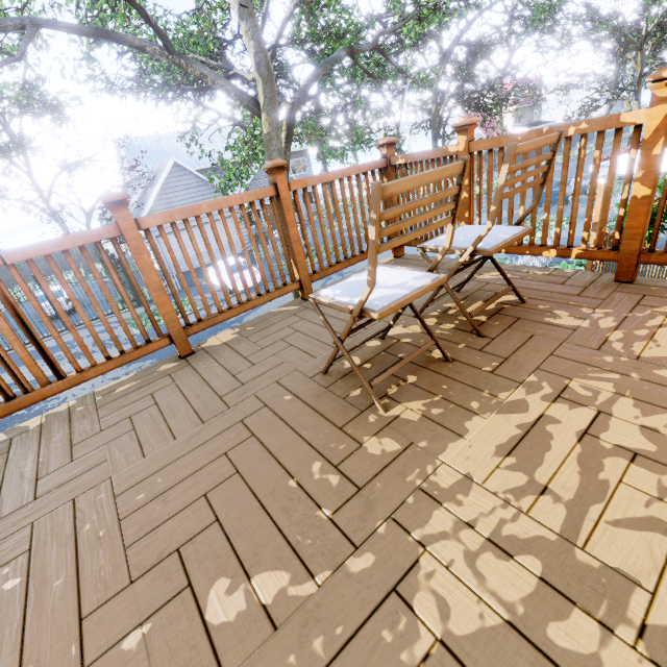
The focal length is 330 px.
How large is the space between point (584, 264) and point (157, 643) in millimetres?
13493

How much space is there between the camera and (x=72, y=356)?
200 centimetres

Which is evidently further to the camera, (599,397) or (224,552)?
(599,397)

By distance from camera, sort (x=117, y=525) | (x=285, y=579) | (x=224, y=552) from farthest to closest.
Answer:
(x=117, y=525), (x=224, y=552), (x=285, y=579)

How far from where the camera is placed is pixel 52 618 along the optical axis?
995mm

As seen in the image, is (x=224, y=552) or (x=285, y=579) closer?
(x=285, y=579)

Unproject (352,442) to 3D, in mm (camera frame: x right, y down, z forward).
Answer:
(79, 449, 1375)

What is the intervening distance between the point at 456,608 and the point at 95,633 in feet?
3.27

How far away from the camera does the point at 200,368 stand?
220 centimetres

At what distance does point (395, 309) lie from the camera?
4.34 feet

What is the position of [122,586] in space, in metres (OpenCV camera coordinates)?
(-0.66, 0.79, 1.04)

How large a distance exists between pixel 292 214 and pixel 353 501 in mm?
2152

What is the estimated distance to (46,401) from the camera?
35.4 feet

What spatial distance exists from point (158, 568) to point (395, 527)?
2.51 feet

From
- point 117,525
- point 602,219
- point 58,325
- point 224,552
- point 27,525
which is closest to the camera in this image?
point 224,552

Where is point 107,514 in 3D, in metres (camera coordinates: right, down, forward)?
(-0.88, 0.70, 1.29)

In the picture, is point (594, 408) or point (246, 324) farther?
point (246, 324)

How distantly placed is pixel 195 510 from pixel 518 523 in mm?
1087

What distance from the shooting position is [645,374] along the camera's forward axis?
1389 millimetres

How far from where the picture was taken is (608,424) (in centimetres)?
121

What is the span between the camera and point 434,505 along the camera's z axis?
3.51 ft

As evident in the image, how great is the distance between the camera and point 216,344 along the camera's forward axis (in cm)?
248

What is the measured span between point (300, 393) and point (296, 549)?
2.61 feet
